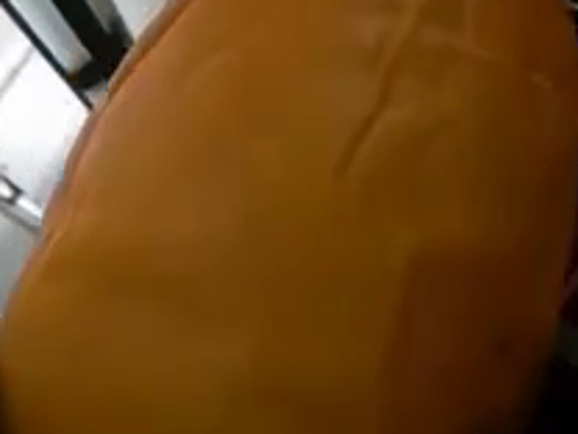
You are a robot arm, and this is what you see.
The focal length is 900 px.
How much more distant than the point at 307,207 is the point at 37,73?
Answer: Estimated 3.249 metres.
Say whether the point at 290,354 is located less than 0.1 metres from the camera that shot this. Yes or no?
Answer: Yes
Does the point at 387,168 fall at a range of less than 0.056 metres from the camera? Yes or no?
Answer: No
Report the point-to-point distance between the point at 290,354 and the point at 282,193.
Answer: ~0.014 metres
